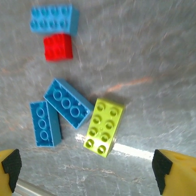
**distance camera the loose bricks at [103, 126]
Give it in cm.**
18.5 centimetres.

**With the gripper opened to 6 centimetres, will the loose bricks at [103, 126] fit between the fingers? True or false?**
True.

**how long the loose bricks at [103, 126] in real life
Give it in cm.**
6.5 centimetres.

